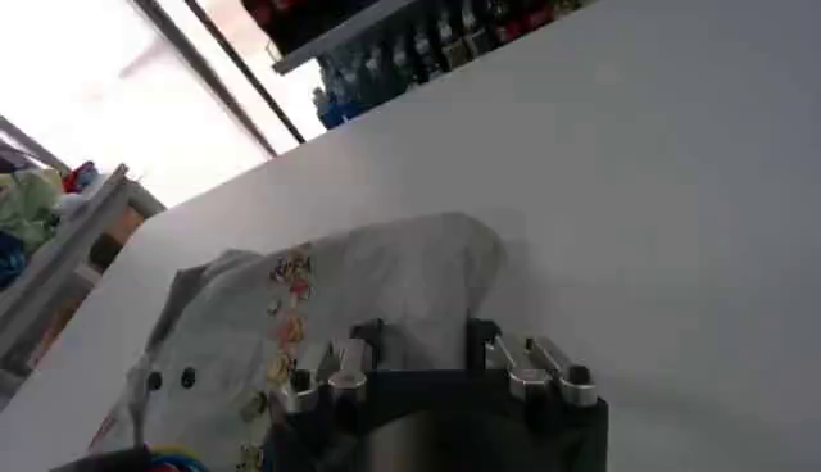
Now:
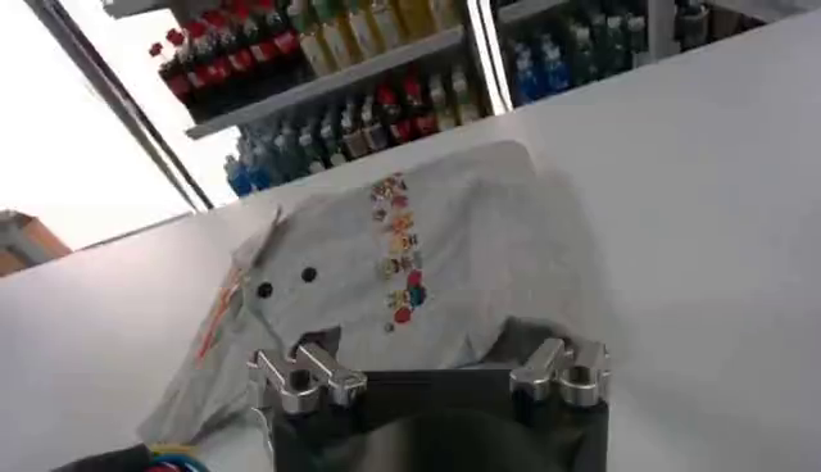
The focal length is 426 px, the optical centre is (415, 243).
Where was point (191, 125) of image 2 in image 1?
[278, 58]
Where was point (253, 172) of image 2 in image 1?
[345, 102]
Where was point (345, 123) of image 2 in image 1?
[444, 33]
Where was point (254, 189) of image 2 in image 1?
[344, 120]
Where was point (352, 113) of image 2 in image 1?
[449, 21]
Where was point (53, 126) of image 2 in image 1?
[136, 87]
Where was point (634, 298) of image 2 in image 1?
out of view
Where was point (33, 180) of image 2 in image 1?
[127, 144]
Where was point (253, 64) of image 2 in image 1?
out of view
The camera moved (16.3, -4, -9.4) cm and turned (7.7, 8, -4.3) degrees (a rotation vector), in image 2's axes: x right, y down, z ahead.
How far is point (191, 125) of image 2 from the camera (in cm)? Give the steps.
Same point in image 1: (278, 58)
Lens distortion: small
Without the rotation = (278, 58) rotated by (-7.7, -8, 4.3) degrees = (230, 103)
Disparity in x = 230 − 191 = 39 px
Pixels from centre = 230 − 415 = -185 px
Depth = (focal length × move right − pixels from centre × move ahead) ÷ disparity = (426 × 16.3 − (-185) × (-9.4)) ÷ 39 = (6943.8 − 1739) ÷ 39 = 5204.8 ÷ 39 = 133.5 cm
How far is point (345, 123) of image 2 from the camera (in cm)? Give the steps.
Same point in image 1: (444, 33)
Lens distortion: small
Without the rotation = (444, 33) rotated by (-7.7, -8, 4.3) degrees = (397, 101)
Disparity in x = 397 − 345 = 52 px
Pixels from centre = 397 − 415 = -18 px
Depth = (focal length × move right − pixels from centre × move ahead) ÷ disparity = (426 × 16.3 − (-18) × (-9.4)) ÷ 52 = (6943.8 − 169.2) ÷ 52 = 6774.6 ÷ 52 = 130.3 cm
